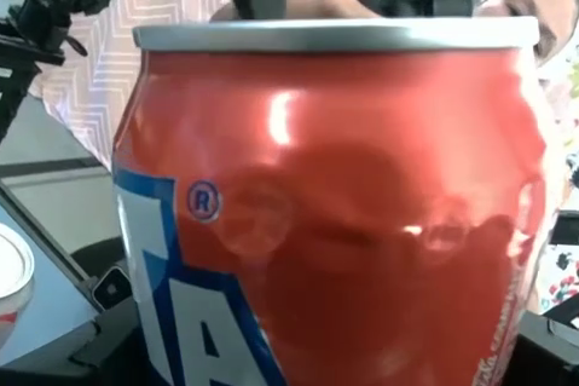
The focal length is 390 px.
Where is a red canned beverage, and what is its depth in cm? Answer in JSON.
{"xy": [337, 203], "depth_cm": 5.2}
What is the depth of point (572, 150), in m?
0.922
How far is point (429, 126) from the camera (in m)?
0.052
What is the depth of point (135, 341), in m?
0.071
